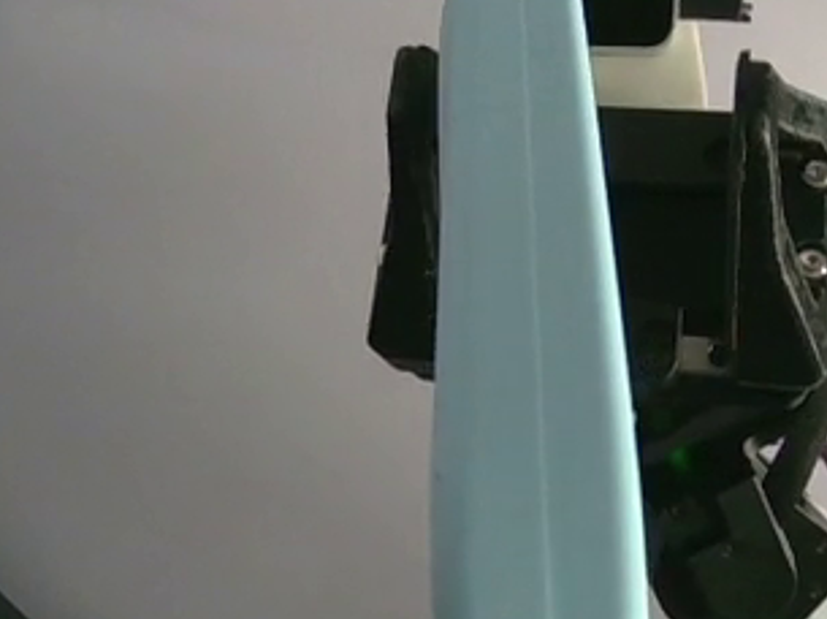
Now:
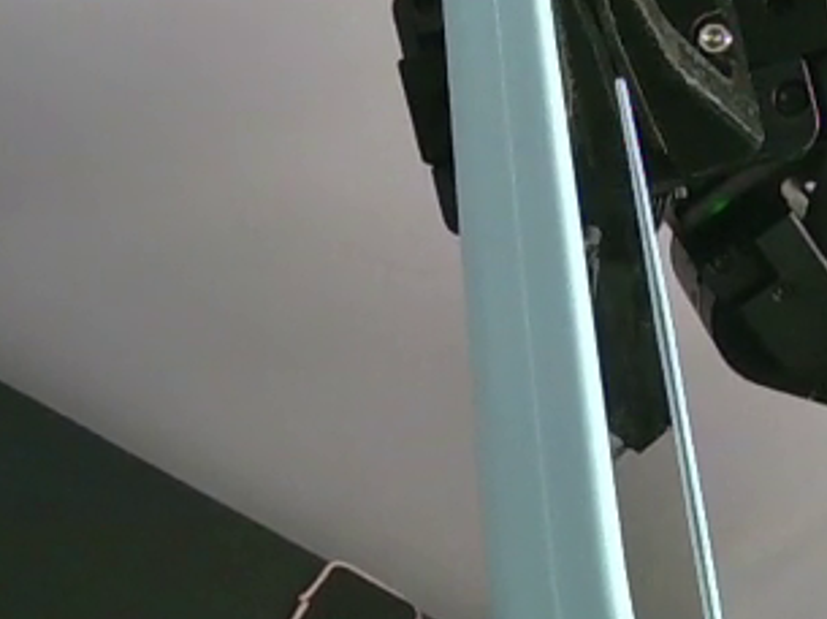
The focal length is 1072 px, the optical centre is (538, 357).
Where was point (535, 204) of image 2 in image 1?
moved
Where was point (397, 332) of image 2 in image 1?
[293, 522]
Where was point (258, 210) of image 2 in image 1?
[192, 373]
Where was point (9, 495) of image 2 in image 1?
out of view
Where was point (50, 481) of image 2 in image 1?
out of view
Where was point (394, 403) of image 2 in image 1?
[271, 591]
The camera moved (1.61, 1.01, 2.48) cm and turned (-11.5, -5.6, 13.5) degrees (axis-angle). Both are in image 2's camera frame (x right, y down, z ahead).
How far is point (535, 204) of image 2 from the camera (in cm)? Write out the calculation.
Same point in image 1: it moved, so can't triangulate
Estimated depth ≈ 10.4 cm
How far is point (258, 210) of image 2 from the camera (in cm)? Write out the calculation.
Same point in image 1: (192, 373)
Lens distortion: small
Without the rotation = (192, 373) rotated by (11.5, 5.6, -13.5) degrees = (289, 227)
Disparity in x = 289 - 258 = 31 px
Pixels from centre = 289 - 538 = -249 px
Depth = (focal length · move right - pixels from centre · move ahead) / disparity = (1072 · 1.61 - (-249) · 2.48) / 31 = (1725.92 - (-617.52)) / 31 = 2343.44 / 31 = 75.6 cm
